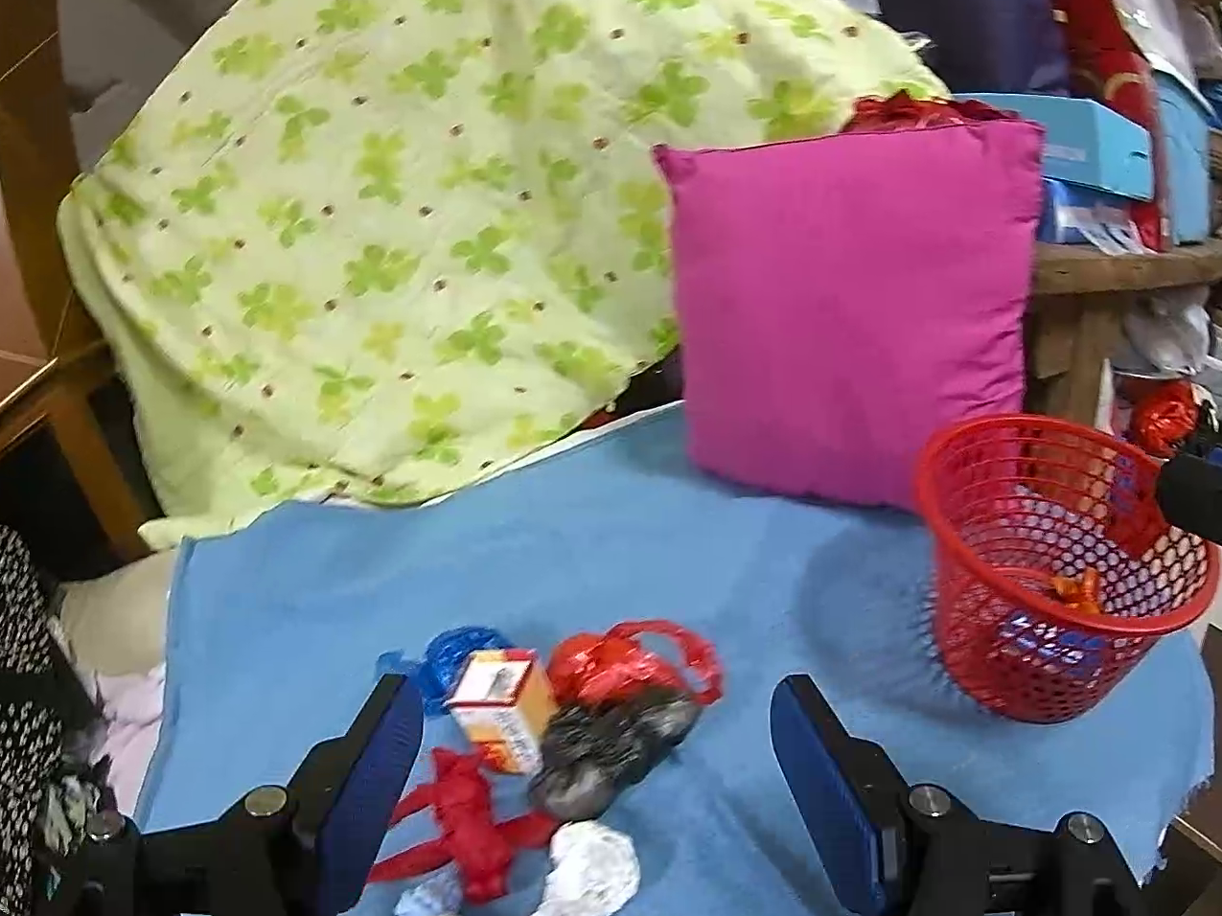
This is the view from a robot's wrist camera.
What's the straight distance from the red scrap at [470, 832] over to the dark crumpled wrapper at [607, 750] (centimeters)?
10.1
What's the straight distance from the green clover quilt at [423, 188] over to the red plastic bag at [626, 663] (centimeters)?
90.9
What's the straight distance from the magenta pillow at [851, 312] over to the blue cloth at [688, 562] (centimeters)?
27.2
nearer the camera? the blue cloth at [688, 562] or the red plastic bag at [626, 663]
red plastic bag
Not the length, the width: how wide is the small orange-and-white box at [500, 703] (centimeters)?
6.5
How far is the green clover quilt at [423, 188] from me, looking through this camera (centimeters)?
88.2
